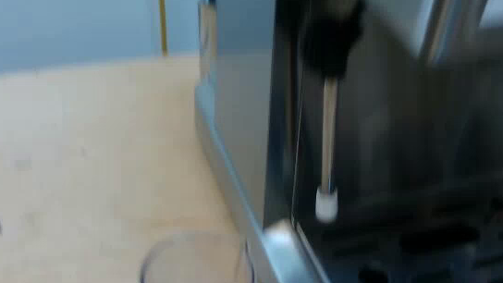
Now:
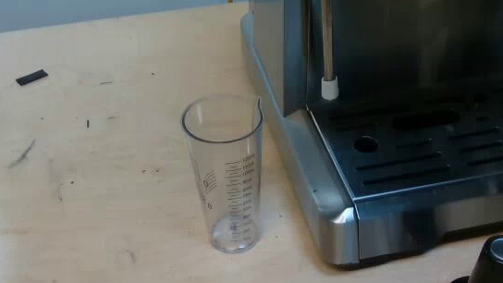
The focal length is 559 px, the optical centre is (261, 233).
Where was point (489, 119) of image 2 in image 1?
out of view
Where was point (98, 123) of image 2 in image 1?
[13, 225]
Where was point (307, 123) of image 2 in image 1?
[294, 242]
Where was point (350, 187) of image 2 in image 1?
out of view
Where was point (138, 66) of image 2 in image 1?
[63, 140]
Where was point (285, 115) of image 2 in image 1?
[264, 229]
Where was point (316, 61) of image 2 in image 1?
[308, 172]
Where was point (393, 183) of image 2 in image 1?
out of view
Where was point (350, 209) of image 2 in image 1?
out of view
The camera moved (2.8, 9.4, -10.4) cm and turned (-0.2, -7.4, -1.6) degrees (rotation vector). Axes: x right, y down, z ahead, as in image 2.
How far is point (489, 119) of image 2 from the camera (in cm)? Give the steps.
In image 1: out of view, so can't triangulate
Depth by eye ≈ 44.0 cm
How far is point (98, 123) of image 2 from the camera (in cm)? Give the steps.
In image 1: (13, 225)
Lens distortion: small
With the camera's turn undone = (13, 225) rotated by (0.2, 7.4, 1.6) degrees = (95, 218)
Parallax in y = 218 - 123 = 95 px
Pixels from centre = 218 - 233 = -15 px
Depth = (focal length * move down - pixels from centre * move ahead) / parallax = (559 * 9.4 - (-15) * (-10.4)) / 95 = (5254.6 - 156) / 95 = 5098.6 / 95 = 53.7 cm
